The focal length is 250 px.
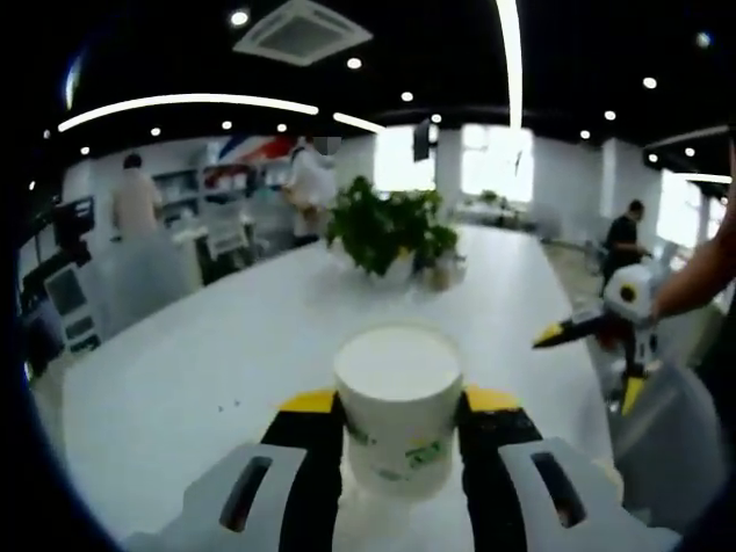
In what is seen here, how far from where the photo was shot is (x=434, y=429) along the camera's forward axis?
0.07 metres

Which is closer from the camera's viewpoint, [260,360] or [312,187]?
[260,360]

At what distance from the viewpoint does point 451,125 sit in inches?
182.57

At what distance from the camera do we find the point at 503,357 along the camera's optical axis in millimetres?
415

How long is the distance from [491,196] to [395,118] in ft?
10.66

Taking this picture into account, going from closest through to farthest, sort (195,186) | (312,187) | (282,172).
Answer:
(312,187) → (195,186) → (282,172)

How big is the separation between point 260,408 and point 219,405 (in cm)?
8.2

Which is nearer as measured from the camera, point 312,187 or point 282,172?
point 312,187

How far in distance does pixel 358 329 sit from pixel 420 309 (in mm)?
180

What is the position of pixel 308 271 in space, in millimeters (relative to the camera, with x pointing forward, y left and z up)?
(913, 225, 16)

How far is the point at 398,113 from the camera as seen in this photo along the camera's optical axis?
171.06 inches

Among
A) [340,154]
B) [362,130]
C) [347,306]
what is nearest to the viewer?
[347,306]

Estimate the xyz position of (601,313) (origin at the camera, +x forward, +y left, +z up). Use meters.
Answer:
(0.215, -0.307, -0.048)

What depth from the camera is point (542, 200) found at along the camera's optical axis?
4.02 meters

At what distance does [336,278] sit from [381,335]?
74.3 cm

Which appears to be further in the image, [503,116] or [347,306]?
[503,116]

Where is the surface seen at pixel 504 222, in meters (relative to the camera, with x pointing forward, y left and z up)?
(2.833, -1.765, 0.725)

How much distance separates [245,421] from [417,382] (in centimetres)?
36.2

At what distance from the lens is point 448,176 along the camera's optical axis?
5.06 m

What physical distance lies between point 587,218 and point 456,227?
14.224ft

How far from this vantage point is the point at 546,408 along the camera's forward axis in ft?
0.91

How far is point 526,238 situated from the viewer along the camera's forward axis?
1448 mm

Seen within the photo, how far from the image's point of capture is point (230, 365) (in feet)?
1.39
